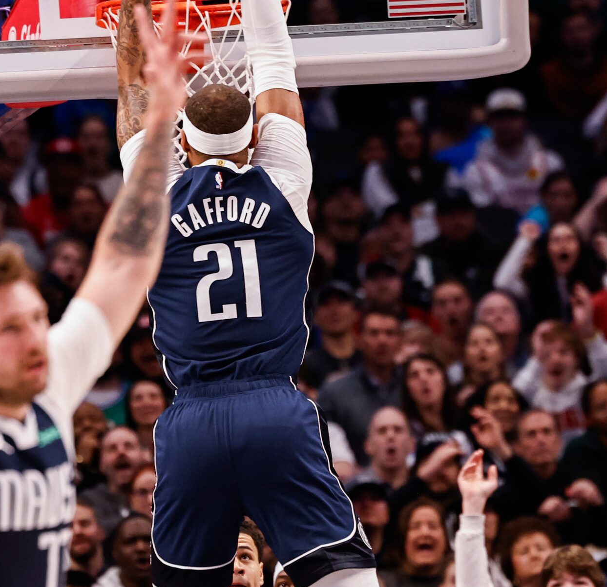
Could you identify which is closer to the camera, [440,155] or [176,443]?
[176,443]

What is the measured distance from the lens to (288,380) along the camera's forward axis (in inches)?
440

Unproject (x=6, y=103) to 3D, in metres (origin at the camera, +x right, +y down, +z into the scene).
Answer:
(-1.16, -0.75, 11.93)

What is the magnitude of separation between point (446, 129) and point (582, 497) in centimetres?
778

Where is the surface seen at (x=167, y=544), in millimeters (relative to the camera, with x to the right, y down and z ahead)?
(-491, 905, 11004)

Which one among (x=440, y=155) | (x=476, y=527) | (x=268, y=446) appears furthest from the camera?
(x=440, y=155)

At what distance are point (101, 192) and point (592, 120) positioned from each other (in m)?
4.70

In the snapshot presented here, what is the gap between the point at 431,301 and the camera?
22129mm

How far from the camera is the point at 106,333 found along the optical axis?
8.09 m

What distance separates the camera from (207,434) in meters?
10.8

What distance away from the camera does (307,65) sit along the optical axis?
39.8ft

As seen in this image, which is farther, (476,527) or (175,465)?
(476,527)

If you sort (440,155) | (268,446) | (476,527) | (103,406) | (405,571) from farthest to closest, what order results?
(440,155) → (103,406) → (405,571) → (476,527) → (268,446)

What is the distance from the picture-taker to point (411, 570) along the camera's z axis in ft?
56.2

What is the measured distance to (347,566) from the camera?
1070cm

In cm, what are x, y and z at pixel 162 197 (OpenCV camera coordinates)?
(-39, -26, 838)

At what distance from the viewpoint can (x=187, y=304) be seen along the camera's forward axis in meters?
11.1

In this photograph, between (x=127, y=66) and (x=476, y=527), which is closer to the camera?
(x=127, y=66)

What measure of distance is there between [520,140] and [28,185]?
3988 mm

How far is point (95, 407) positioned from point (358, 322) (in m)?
2.73

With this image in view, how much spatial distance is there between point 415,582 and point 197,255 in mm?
6268

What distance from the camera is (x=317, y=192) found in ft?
80.5

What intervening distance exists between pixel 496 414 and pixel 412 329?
1746 millimetres
